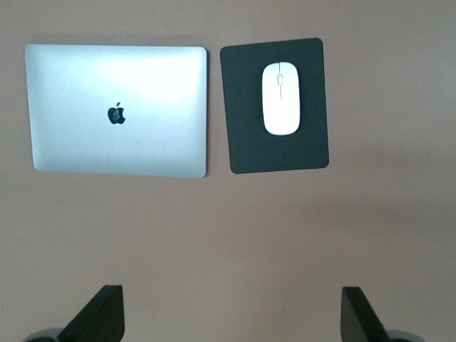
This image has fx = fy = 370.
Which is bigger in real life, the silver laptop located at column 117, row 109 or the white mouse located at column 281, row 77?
the silver laptop
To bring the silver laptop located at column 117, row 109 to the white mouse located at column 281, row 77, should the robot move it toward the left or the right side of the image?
right
